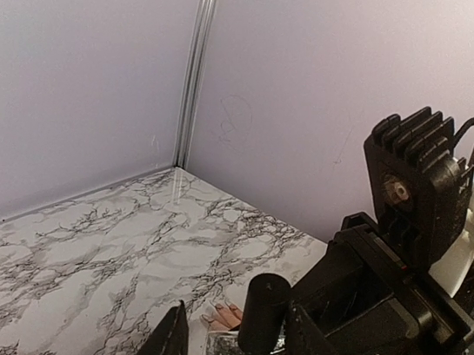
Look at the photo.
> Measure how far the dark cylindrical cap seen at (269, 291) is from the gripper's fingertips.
Around 16 millimeters
